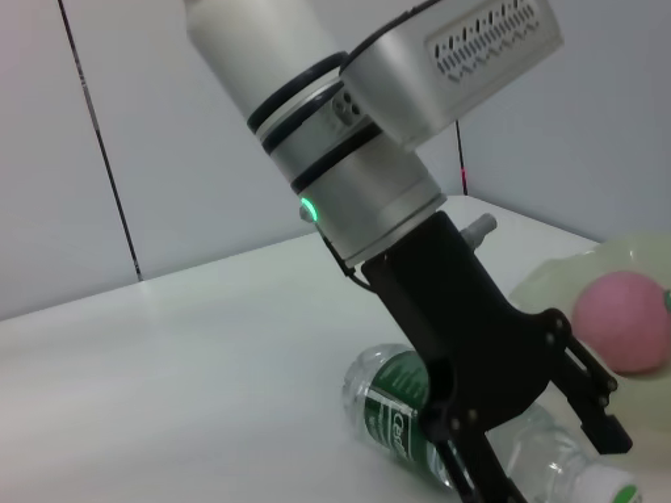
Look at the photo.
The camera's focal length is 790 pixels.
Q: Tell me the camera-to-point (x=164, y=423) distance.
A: 22.3 inches
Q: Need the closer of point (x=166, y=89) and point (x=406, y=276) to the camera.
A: Point (x=406, y=276)
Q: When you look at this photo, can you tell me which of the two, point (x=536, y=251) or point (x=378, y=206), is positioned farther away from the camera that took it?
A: Point (x=536, y=251)
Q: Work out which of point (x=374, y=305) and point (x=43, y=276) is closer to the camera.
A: Point (x=374, y=305)
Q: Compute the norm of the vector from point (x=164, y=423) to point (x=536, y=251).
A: 15.1 inches
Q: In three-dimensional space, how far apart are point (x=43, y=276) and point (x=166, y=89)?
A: 9.2 inches
